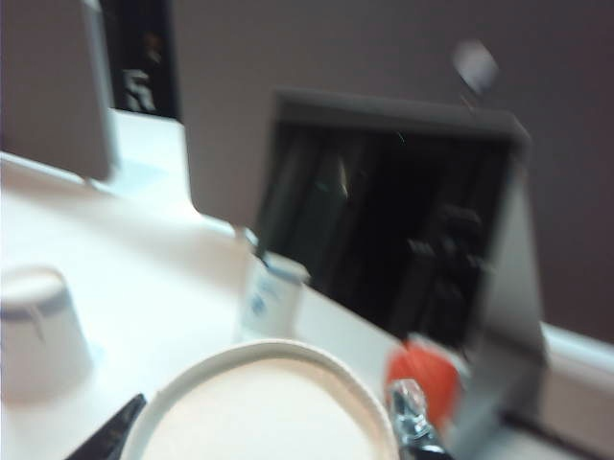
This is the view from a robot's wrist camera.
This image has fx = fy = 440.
<question>Estimate the depth separation of point [548, 223] relative to point [290, 226]. Answer in cm. Answer in JSON.</question>
<answer>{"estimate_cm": 5}</answer>
<question>Which is farther away in this picture, point [442, 240] or point [136, 376]? Answer in JSON.</question>
<answer>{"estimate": "point [136, 376]"}</answer>
<question>Can you tell how far point [31, 288] is from the camera? Answer in cm. Answer in JSON.</question>
<answer>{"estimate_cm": 31}</answer>
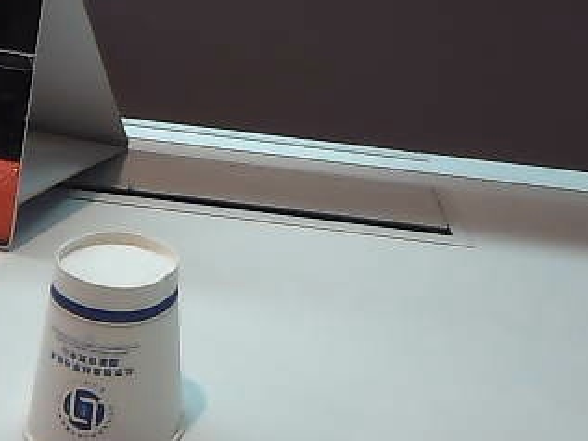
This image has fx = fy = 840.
<question>Which is farther away in this picture, point [260, 310] or point [564, 217]? Answer in JSON.</question>
<answer>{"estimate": "point [564, 217]"}</answer>
<question>Can you tell how far point [420, 273] is from the camera? Answer in cm. Answer in JSON.</question>
<answer>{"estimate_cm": 59}</answer>
